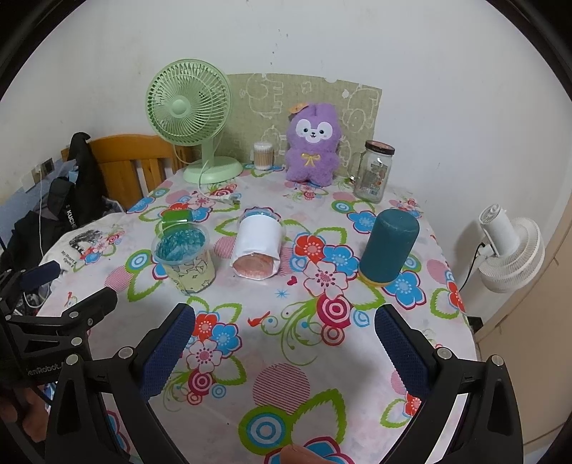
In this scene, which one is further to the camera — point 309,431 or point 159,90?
point 159,90

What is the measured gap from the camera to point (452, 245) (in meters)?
0.666

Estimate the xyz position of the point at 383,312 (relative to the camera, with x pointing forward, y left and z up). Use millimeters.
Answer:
(103, -51, -36)

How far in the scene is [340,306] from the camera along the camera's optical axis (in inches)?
10.82

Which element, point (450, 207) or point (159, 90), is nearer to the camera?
point (159, 90)

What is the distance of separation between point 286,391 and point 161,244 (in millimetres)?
230

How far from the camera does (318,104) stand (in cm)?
49.0

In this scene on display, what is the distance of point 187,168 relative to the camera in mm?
563

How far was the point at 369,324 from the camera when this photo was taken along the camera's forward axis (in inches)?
9.98

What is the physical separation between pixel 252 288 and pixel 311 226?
0.581ft

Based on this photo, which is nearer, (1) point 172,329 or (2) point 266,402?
(1) point 172,329

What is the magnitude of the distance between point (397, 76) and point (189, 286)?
663 mm

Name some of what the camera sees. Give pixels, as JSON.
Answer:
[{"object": "white fan", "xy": [507, 246]}]

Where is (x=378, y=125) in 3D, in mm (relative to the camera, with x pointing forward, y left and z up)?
(502, -257, 326)

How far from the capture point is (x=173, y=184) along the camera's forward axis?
526 mm

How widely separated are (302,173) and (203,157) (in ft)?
0.911

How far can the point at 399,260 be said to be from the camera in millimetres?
266

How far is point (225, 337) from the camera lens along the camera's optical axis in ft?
0.761
